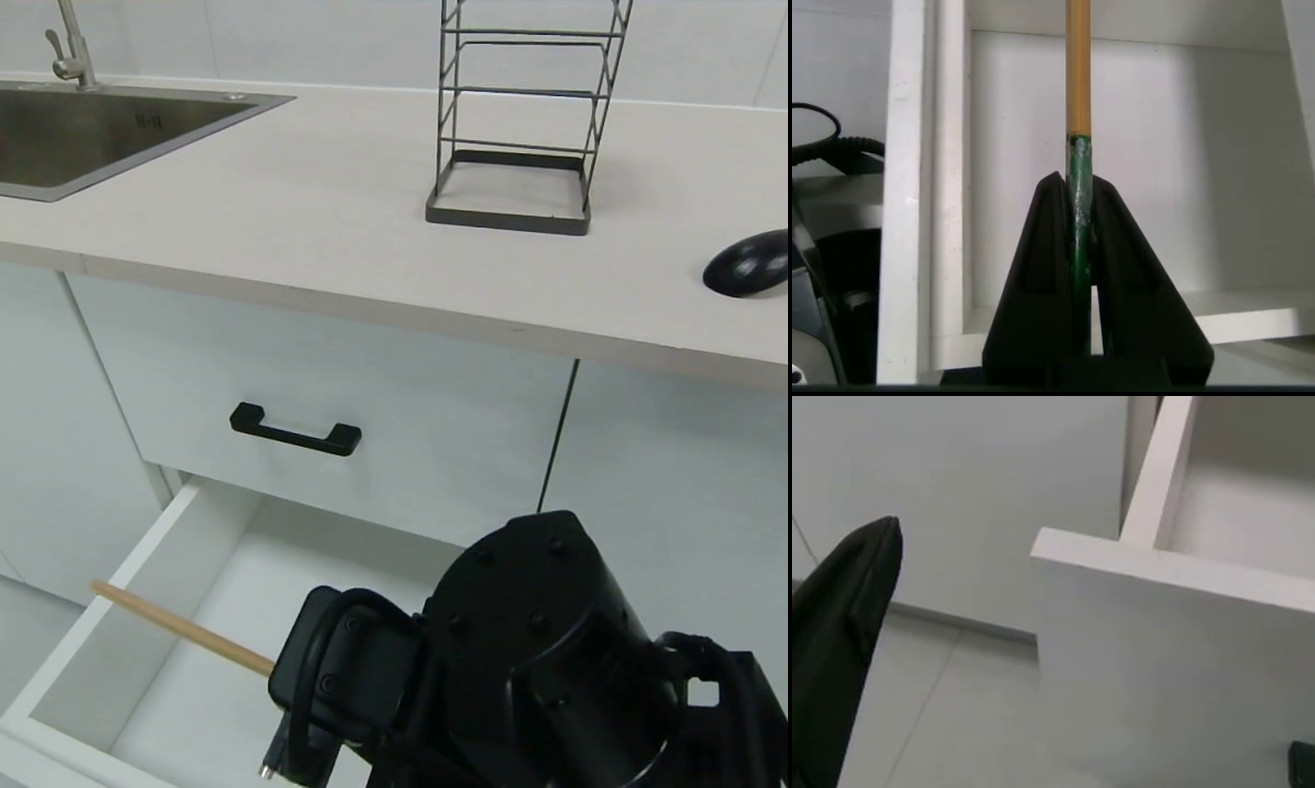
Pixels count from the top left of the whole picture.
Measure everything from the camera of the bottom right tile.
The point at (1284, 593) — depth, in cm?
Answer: About 22 cm.
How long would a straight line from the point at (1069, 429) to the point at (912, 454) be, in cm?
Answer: approx 16 cm
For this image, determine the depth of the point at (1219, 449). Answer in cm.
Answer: 54 cm from the camera.
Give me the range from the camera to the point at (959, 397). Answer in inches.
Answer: 19 in.
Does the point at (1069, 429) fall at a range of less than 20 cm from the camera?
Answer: no
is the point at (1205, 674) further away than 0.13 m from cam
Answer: yes
